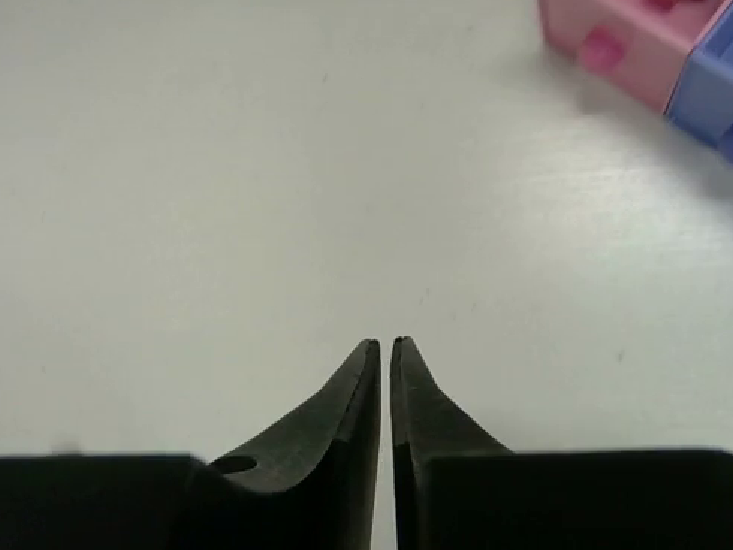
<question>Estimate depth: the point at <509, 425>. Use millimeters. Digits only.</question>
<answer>294</answer>
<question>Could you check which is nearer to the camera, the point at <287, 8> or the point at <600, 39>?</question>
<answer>point at <600, 39></answer>
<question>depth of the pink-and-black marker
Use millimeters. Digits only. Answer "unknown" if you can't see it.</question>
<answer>unknown</answer>
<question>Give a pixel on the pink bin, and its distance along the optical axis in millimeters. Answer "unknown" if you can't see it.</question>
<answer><585, 6>, 244 millimeters</answer>
